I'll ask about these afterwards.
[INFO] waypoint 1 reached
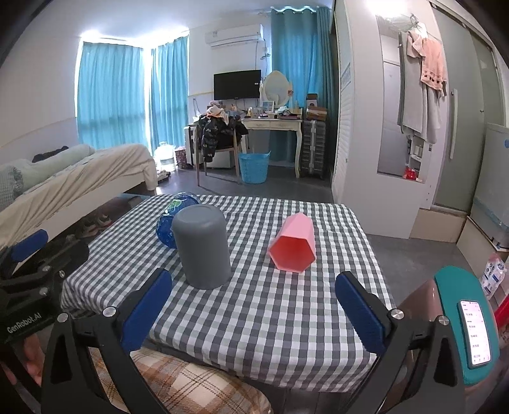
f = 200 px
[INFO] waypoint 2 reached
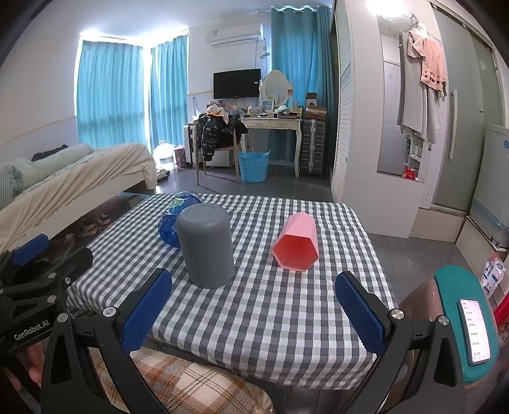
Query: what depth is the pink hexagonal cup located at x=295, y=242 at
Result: 26.3 cm
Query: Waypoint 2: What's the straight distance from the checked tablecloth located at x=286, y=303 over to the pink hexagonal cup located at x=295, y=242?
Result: 8.3 cm
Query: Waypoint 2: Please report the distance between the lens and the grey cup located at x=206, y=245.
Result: 22.2 cm
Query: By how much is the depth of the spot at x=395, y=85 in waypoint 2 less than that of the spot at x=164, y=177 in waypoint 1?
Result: 162.8 cm
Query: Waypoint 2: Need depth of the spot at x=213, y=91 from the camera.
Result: 252.5 cm
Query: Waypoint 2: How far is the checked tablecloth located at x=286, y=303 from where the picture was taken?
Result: 23.0 cm
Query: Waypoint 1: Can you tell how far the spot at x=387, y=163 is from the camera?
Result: 97.1 cm
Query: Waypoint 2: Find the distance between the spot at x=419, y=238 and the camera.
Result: 113.3 cm
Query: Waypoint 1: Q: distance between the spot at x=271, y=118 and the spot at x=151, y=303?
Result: 240.7 cm
